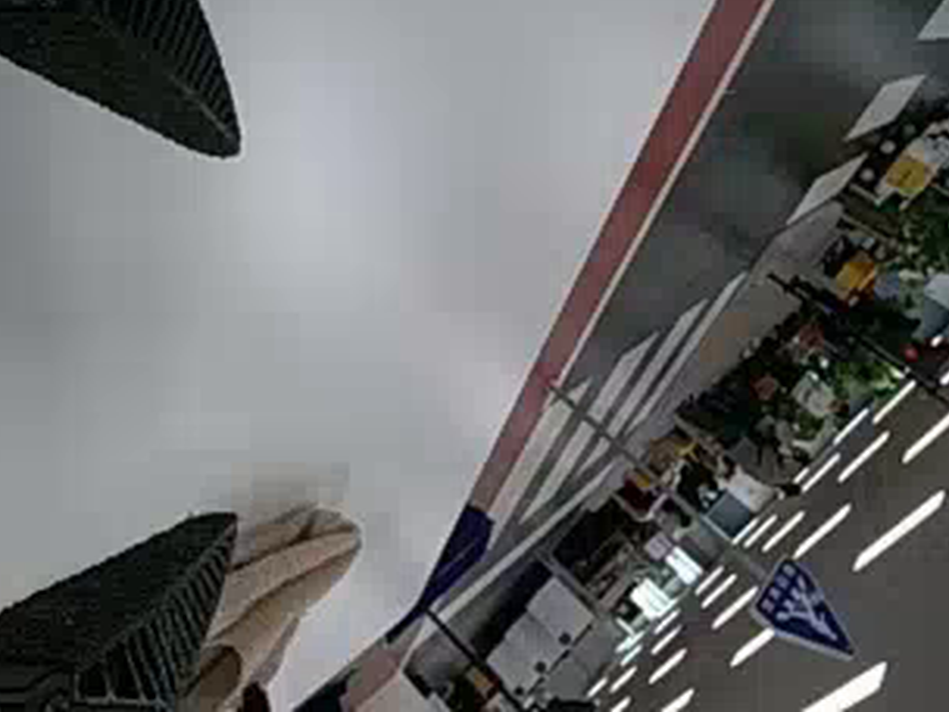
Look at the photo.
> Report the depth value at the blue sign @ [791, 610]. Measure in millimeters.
3209 millimeters.
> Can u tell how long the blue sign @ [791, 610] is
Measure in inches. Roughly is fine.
18 inches.
